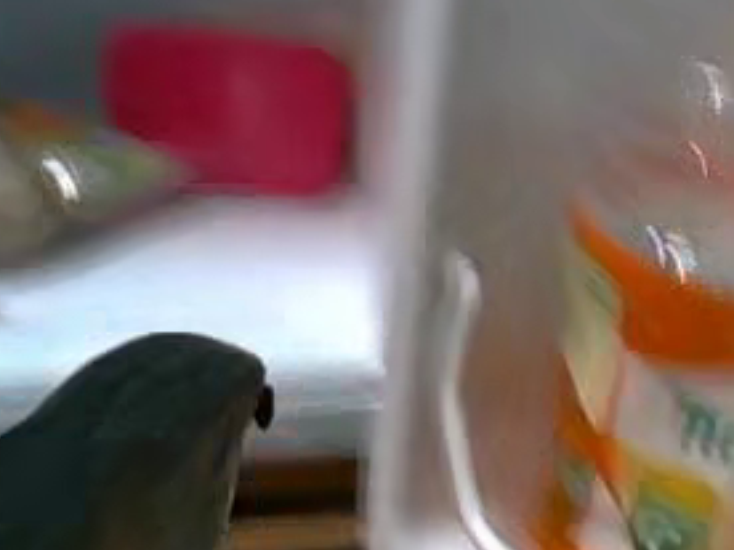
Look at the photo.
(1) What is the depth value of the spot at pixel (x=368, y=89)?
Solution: around 45.6 cm
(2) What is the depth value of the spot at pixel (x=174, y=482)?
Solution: around 8.0 cm
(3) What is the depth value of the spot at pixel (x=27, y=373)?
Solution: around 34.9 cm
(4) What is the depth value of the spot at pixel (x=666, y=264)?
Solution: around 17.9 cm
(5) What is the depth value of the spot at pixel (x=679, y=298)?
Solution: around 17.8 cm
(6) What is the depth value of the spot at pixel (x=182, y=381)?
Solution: around 8.6 cm
